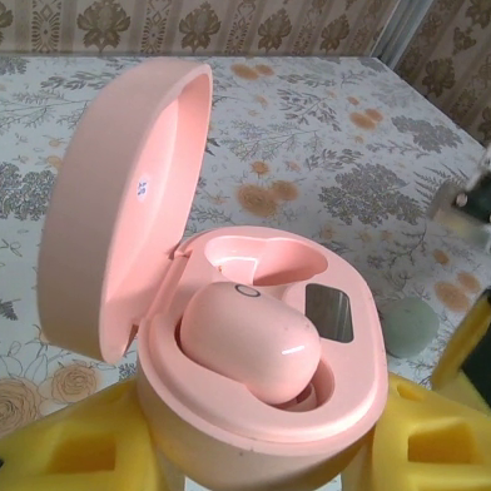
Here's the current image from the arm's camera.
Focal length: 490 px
The seated earbud is the destination. Which way should the small dark rectangle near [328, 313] be pushed: left or right?
Answer: Left
Does the width of the seated earbud fall short of 1.1 inches? Write 1 for yes and 0 for no.
Answer: 1
Horizontally in the photo, is the path from the small dark rectangle to the lid to the right or to the left?
Answer: Left
To reach the small dark rectangle, which way would the charging case near [109, 232] need to slide across the image, right or left?
Answer: Right
Which direction in the image, down or up, should the lid be moved toward the seated earbud?
Answer: Down
